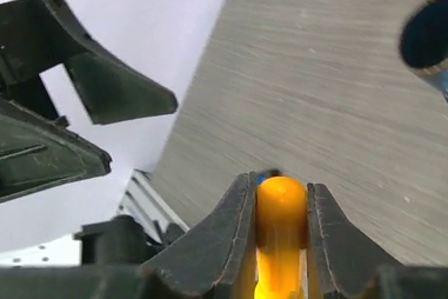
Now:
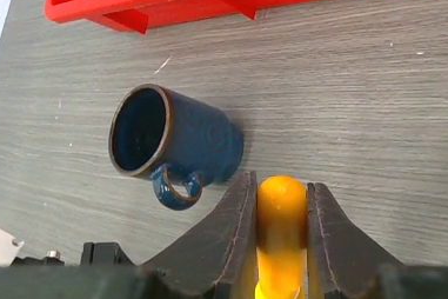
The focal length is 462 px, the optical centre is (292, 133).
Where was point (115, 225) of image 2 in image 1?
[355, 126]
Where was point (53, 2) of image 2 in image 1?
out of view
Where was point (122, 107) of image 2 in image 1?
[418, 12]
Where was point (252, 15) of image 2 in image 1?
out of view
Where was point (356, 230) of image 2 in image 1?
on the gripper
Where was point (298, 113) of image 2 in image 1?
out of view
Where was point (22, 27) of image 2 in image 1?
out of view
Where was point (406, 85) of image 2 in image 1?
out of view
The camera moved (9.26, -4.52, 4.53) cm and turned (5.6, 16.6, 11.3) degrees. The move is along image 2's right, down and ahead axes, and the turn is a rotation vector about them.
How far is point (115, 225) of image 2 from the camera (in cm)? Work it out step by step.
Same point in image 1: (355, 126)
Lens distortion: small
Without the rotation = (355, 126) rotated by (-5.6, -16.6, -11.3) degrees = (223, 172)
Parallax in x = 223 − 115 = 108 px
Pixels from centre = 223 − 292 = -69 px
Depth = (focal length × move right − pixels from centre × move ahead) ÷ parallax = (462 × 9.26 − (-69) × 4.53) ÷ 108 = (4278.12 − (-312.57)) ÷ 108 = 4590.69 ÷ 108 = 42.5 cm
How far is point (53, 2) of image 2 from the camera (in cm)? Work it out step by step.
Same point in image 1: out of view, so can't triangulate
Depth by eye ≈ 43.5 cm
